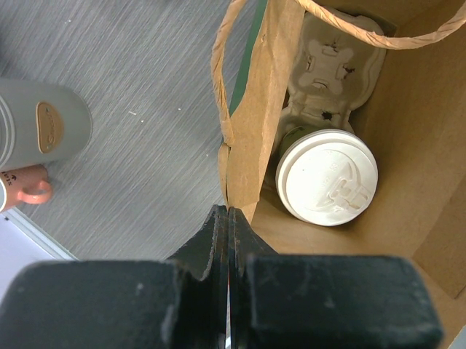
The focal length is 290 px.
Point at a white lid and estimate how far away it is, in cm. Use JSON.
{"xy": [328, 176], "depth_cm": 24.9}
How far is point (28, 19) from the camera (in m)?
0.384
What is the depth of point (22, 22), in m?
0.386
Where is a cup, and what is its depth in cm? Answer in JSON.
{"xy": [25, 185], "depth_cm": 37.2}
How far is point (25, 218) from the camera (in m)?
0.449
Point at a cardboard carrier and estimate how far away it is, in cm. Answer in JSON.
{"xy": [411, 121], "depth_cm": 22.4}
